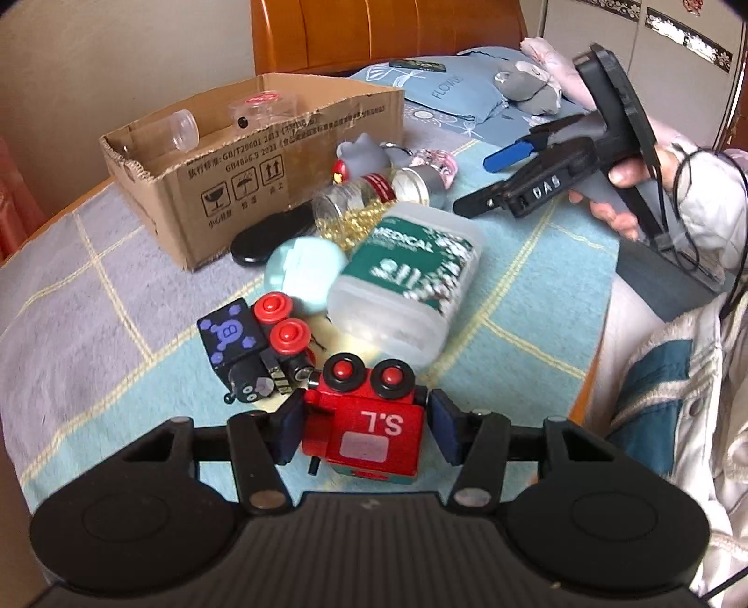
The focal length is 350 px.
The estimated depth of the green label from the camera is 7 inches.
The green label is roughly 2 inches across.
